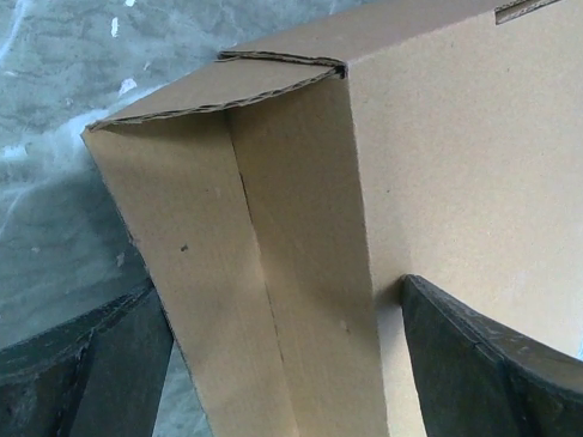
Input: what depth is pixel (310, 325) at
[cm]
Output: 16.9
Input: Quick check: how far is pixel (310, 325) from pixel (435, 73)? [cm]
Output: 9.4
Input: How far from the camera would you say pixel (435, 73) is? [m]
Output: 0.126
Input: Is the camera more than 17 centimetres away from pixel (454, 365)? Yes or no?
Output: no
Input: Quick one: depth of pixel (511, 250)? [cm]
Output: 18.9
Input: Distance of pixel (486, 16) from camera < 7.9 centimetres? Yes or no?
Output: no
